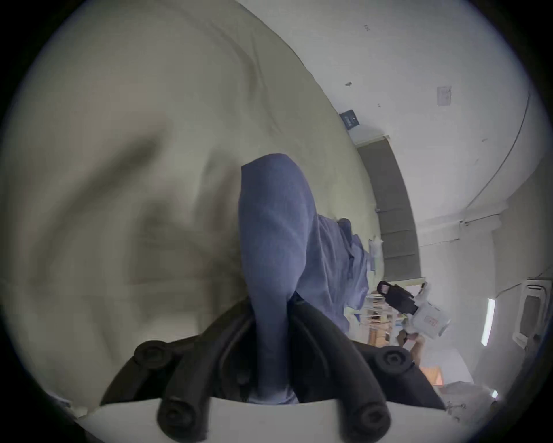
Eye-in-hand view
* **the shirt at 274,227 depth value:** 0.087 m
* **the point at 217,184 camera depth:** 0.120 m
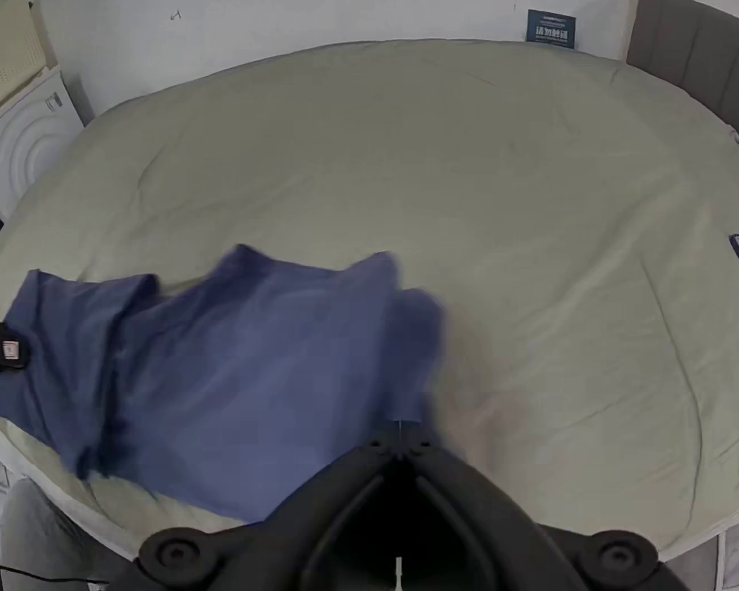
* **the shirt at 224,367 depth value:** 0.192 m
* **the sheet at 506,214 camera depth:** 0.264 m
